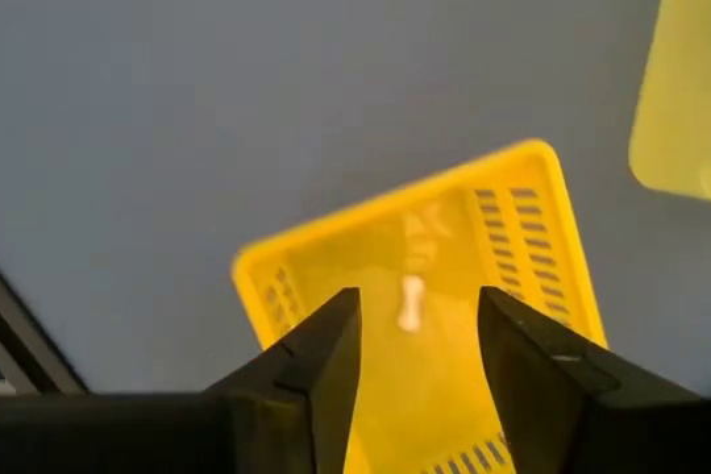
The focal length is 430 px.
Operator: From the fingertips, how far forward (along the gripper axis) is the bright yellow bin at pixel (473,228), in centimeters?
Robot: 9.4 centimeters.
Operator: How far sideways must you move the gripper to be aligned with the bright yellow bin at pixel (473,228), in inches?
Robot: 1.2 inches to the right.
